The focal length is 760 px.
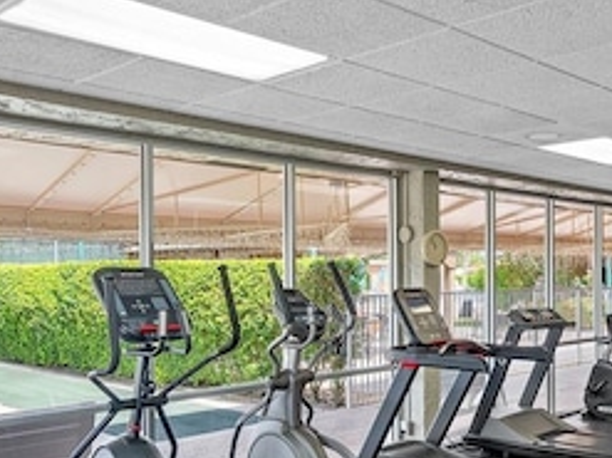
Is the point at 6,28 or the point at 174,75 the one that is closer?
the point at 6,28

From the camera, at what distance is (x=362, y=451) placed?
5.04 meters

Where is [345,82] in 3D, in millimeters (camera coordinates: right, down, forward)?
(231, -752, 4096)

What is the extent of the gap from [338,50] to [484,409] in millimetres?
3394

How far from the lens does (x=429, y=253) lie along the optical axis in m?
6.44

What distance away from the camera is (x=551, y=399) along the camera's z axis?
795cm

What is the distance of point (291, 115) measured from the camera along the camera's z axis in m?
4.84

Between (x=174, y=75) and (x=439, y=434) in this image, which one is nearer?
(x=174, y=75)

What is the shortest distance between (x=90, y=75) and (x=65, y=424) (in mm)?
2030

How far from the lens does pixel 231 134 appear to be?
5.14m

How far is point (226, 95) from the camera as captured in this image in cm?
440

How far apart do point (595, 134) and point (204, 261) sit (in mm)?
2936

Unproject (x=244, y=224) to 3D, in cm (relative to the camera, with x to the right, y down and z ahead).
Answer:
(-43, -2, 592)

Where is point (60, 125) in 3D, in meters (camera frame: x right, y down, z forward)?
(-1.41, -0.59, 4.87)

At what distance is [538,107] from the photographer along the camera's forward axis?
445cm

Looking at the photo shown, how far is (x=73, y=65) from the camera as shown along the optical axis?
154 inches

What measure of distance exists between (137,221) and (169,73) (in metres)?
1.37

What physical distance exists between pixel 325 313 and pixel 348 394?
7.71 feet

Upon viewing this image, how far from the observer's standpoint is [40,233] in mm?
4876

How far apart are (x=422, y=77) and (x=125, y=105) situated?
1.76 metres

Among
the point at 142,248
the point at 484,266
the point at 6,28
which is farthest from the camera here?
the point at 484,266

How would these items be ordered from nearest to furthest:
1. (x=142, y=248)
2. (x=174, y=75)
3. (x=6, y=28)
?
(x=6, y=28) < (x=174, y=75) < (x=142, y=248)

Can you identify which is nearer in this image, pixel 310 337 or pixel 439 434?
pixel 310 337
